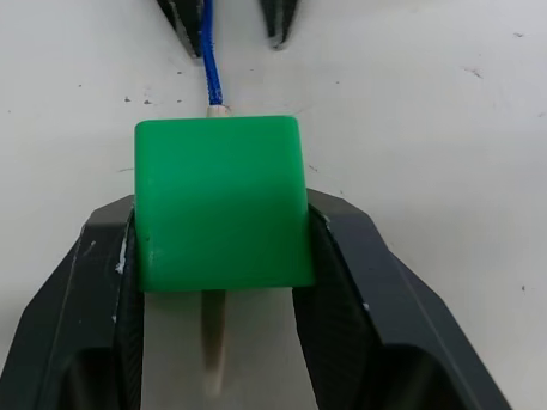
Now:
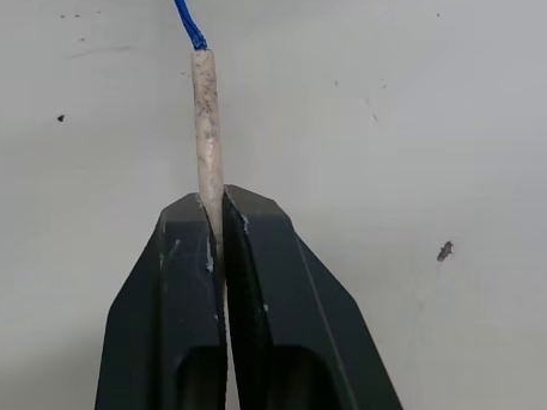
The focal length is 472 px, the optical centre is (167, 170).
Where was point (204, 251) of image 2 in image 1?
on the gripper
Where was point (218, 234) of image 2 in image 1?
on the gripper
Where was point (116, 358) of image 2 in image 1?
on the gripper
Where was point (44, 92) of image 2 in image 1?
[68, 208]
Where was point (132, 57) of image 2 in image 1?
hidden
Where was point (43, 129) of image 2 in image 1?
hidden
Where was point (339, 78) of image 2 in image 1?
[497, 261]
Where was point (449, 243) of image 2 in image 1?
out of view
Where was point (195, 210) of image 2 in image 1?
on the gripper
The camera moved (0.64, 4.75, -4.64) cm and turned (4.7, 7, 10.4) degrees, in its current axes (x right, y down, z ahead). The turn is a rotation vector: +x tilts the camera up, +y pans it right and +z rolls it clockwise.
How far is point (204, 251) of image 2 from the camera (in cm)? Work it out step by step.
In image 1: it moves with the camera, so can't triangulate
Depth by eye ≈ 7.1 cm
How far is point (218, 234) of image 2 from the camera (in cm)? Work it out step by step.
In image 1: it moves with the camera, so can't triangulate
Depth by eye ≈ 8.9 cm
